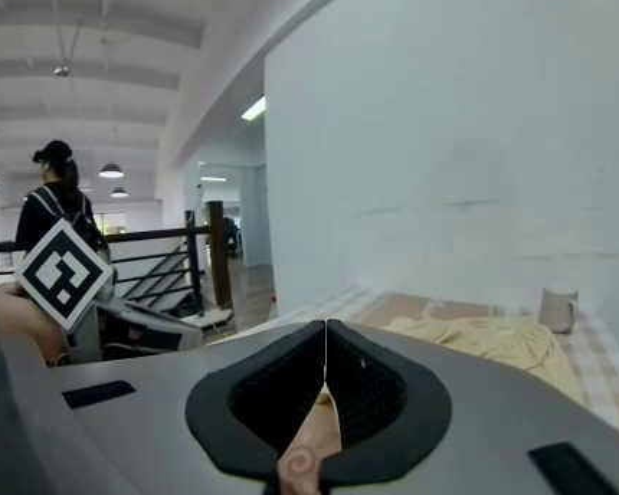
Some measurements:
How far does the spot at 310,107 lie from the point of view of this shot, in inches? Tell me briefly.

Looking through the camera, the spot at 310,107 is about 34.4 in away.

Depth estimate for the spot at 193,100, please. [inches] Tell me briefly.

The camera is separated from the spot at 193,100 by 86.2 in.

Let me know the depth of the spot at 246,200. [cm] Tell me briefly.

The depth of the spot at 246,200 is 463.7 cm.

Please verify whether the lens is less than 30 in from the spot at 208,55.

No

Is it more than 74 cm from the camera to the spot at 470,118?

No

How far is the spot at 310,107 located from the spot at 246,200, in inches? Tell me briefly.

The spot at 246,200 lies at a distance from the spot at 310,107 of about 158.6 in.

